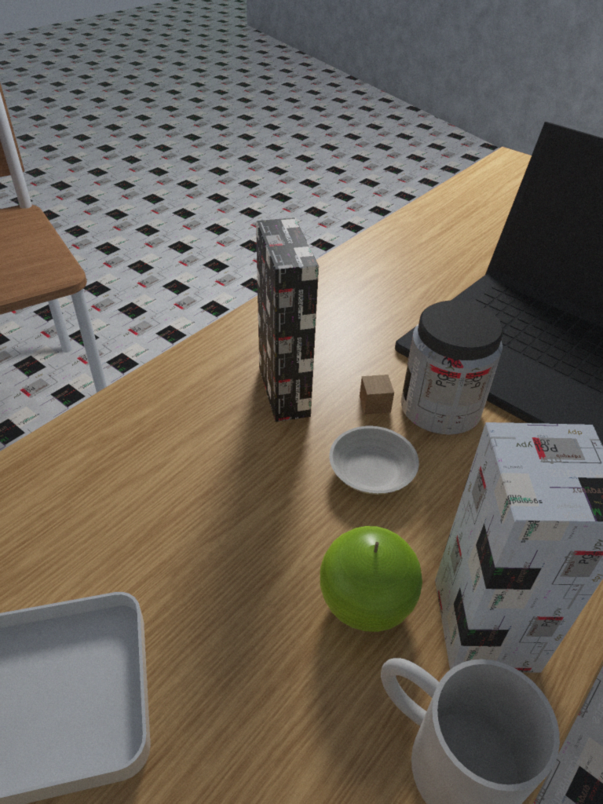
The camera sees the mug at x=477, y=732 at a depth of 42.8 cm.
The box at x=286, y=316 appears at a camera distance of 55.4 cm.
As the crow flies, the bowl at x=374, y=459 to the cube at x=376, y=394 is 7.0 cm.
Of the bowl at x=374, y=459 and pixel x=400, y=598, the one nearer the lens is pixel x=400, y=598.
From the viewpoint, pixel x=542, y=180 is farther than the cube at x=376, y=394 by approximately 12.4 cm.
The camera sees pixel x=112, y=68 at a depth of 388.0 cm.
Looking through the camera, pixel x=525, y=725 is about 39.4 cm away.
